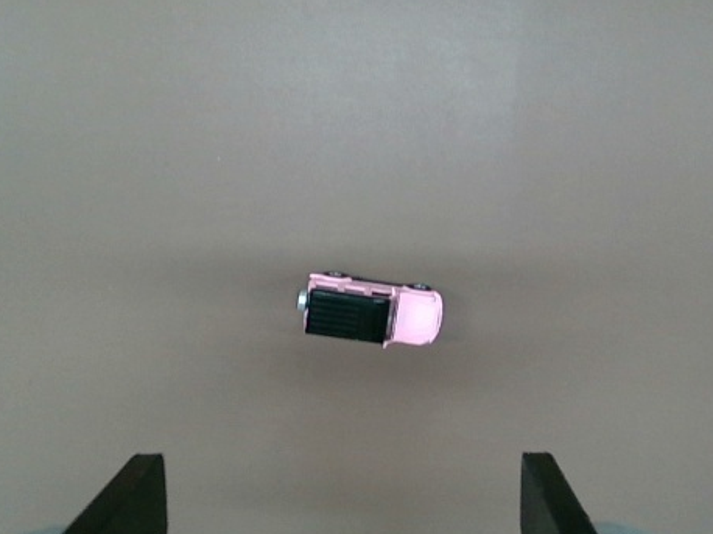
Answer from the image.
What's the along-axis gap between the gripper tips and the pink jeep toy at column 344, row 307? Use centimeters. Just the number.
36.5
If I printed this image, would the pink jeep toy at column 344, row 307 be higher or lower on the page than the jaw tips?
higher
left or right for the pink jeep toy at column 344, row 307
left
